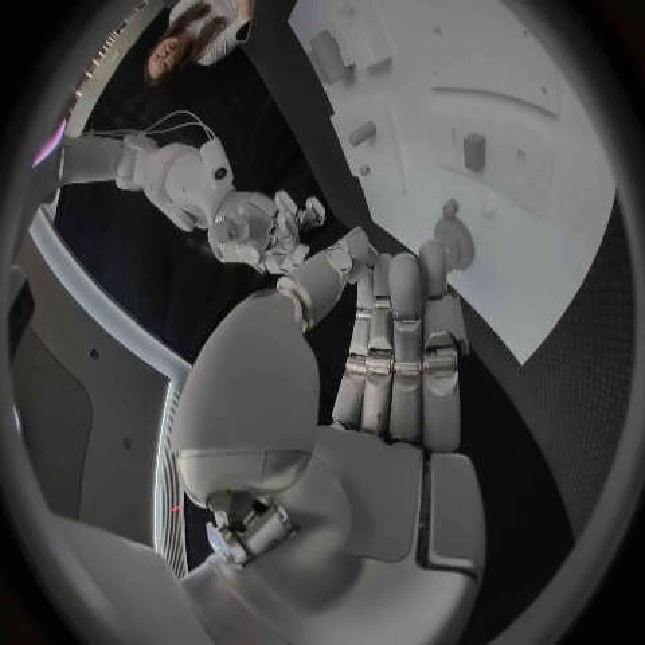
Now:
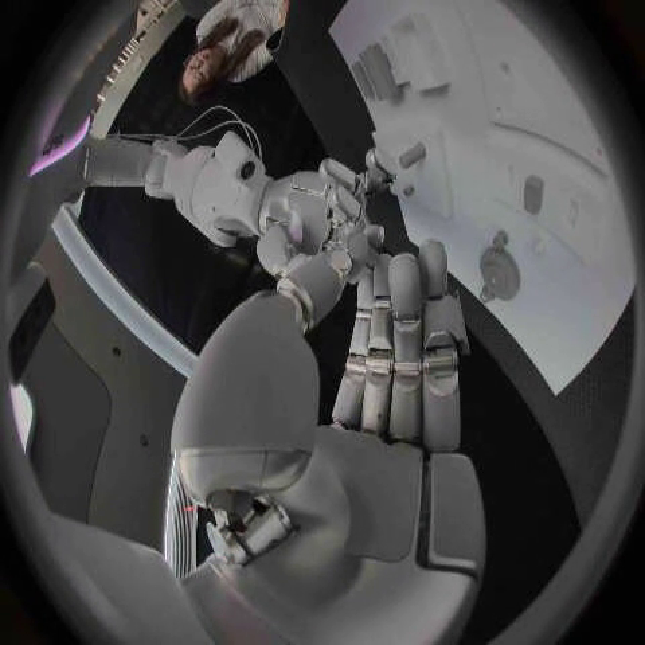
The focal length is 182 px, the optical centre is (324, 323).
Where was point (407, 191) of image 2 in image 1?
[364, 170]
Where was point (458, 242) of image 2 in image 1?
[415, 216]
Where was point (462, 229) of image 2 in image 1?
[417, 202]
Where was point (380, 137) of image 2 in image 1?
[337, 120]
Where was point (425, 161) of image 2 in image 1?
[376, 138]
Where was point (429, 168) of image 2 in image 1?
[380, 144]
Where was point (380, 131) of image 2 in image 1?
[337, 113]
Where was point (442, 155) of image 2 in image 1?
[390, 129]
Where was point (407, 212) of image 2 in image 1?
[367, 193]
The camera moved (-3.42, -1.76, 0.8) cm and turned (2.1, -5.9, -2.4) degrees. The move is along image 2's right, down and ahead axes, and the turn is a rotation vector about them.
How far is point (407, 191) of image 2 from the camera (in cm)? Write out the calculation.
Same point in image 1: (364, 170)
Lens distortion: too large to triangulate
Depth by eye ≈ 23.5 cm
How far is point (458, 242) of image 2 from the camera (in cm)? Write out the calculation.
Same point in image 1: (415, 216)
Lens distortion: too large to triangulate
Depth by eye ≈ 21.4 cm
